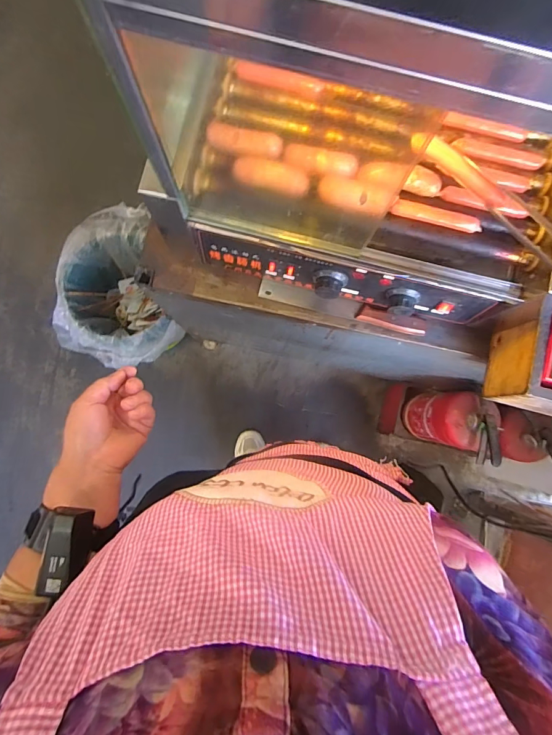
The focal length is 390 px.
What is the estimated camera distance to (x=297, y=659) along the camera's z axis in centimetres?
19.4

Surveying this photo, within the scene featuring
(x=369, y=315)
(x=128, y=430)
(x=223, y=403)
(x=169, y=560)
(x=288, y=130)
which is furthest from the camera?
(x=223, y=403)

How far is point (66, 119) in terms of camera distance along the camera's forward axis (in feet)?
4.893

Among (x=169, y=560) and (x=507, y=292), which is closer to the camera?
(x=169, y=560)

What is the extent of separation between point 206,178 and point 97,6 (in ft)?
0.839

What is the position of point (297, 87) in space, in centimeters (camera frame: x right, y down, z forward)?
(2.9, -38.4, 53.1)

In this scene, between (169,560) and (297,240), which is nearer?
(169,560)

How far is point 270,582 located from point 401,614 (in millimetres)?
77

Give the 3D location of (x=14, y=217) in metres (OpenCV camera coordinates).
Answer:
(-0.954, -0.547, 1.412)

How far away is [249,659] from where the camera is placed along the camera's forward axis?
0.195 metres

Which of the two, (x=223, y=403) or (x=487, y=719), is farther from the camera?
(x=223, y=403)

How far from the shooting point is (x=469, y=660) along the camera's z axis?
19.9 centimetres

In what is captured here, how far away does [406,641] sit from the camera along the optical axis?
20.7 centimetres

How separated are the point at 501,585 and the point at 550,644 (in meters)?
0.037

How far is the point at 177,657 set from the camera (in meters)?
0.197

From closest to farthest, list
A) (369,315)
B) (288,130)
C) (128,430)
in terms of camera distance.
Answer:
(128,430), (288,130), (369,315)

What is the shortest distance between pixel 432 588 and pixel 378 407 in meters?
1.218

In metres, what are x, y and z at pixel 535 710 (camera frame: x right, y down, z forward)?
(0.124, 0.164, 0.185)

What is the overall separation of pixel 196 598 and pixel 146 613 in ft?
0.094

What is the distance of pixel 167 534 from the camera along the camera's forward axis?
0.276 m

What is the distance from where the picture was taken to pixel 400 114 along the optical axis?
525mm

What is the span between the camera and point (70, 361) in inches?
53.21

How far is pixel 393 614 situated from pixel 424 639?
0.019 metres
